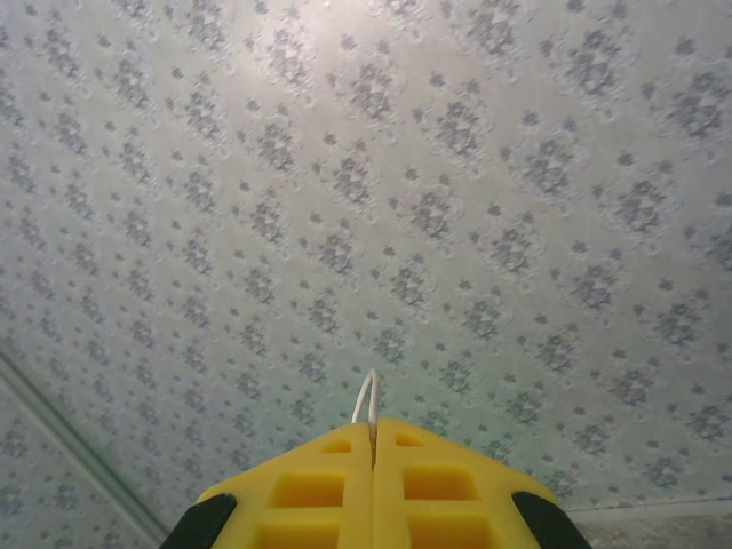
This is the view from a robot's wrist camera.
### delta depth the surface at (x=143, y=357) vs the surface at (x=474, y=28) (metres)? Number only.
0.31

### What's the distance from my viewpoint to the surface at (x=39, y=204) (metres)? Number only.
0.59

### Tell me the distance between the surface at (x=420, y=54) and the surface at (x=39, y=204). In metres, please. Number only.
0.53

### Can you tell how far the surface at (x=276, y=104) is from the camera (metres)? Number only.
0.44

